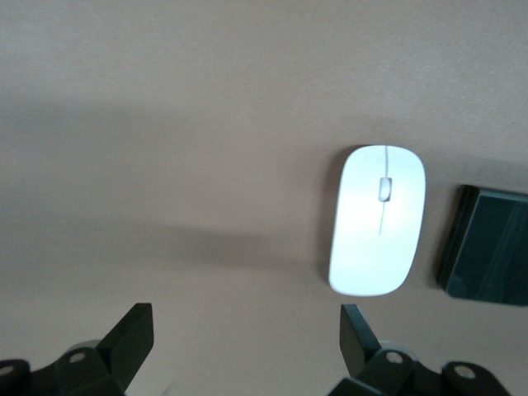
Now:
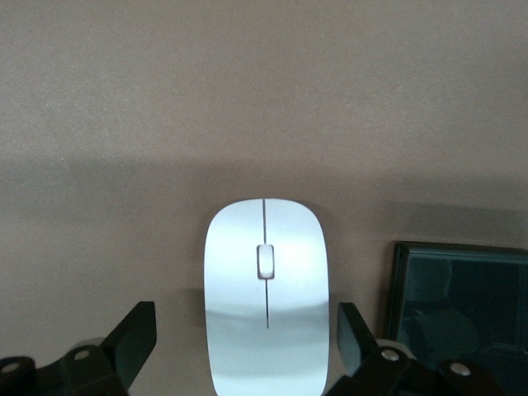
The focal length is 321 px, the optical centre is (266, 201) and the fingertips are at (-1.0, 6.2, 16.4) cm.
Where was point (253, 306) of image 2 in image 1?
[372, 218]
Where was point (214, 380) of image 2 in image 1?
[331, 276]
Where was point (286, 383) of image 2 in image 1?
[381, 275]
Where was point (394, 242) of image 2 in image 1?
[464, 185]
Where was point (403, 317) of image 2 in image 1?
[462, 247]
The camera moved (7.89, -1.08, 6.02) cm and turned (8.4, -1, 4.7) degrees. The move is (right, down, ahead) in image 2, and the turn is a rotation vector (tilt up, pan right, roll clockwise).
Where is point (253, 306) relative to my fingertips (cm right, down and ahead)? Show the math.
Same point in image 1: (372, 218)
Lens distortion: small
Corrected for the turn = (372, 218) rotated by (-8.4, 1, -4.7) degrees = (383, 257)
Disparity in x = 383 - 253 = 130 px
Pixels from centre = 383 - 266 = 117 px
Depth = (focal length * move right - pixels from centre * move ahead) / disparity = (321 * 7.89 - 117 * 6.02) / 130 = (2532.69 - 704.34) / 130 = 1828.35 / 130 = 14.1 cm
Right of the camera = (x - centre x) * depth / focal length = (253 - 266) * 14.1 / 321 = -0.6 cm
Down from the camera = (y - centre y) * depth / focal length = (306 - 201) * 14.1 / 321 = 4.6 cm
Offset = (right, down, depth) - fingertips = (-0.6, 4.6, 14.1) - (-1.0, 6.2, 16.4) = (0.4, -1.6, -2.3) cm
Would closing now pinch that exact spot? maybe
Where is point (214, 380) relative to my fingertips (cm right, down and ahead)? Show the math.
Same point in image 1: (331, 276)
Lens distortion: small
Corrected for the turn = (331, 276) rotated by (-8.4, 1, -4.7) degrees = (348, 322)
Disparity in x = 348 - 214 = 134 px
Pixels from centre = 348 - 266 = 82 px
Depth = (focal length * move right - pixels from centre * move ahead) / disparity = (321 * 7.89 - 82 * 6.02) / 134 = (2532.69 - 493.64) / 134 = 2039.05 / 134 = 15.2 cm
Right of the camera = (x - centre x) * depth / focal length = (214 - 266) * 15.2 / 321 = -2.5 cm
Down from the camera = (y - centre y) * depth / focal length = (380 - 201) * 15.2 / 321 = 8.5 cm
Offset = (right, down, depth) - fingertips = (-2.5, 8.5, 15.2) - (-1.0, 6.2, 16.4) = (-1.5, 2.3, -1.2) cm
Would closing now pinch that exact spot? no
